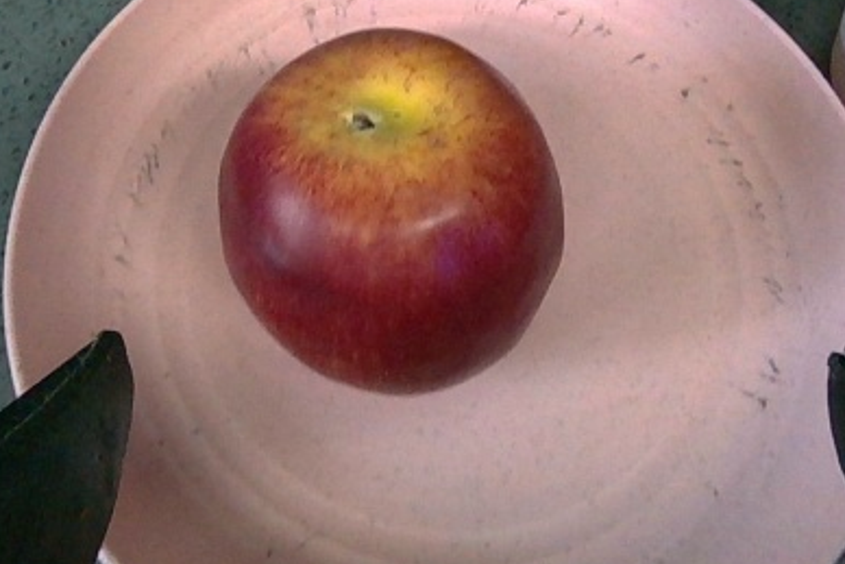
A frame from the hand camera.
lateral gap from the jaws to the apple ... 1.0 centimeters to the left
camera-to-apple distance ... 16.6 centimeters
